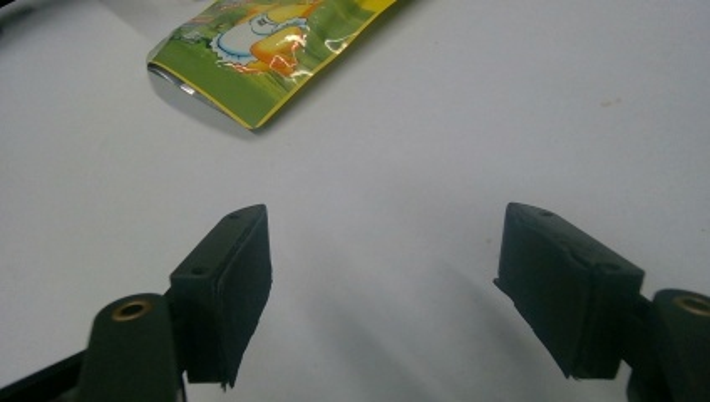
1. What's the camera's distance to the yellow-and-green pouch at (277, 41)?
0.196 m.
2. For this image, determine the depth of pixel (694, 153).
0.130 m.
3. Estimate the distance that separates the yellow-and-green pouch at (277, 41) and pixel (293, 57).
0.015 m.
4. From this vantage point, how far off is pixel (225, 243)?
0.078 m.
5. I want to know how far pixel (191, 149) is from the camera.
0.194 m.
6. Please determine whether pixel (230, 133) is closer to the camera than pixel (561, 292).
No.
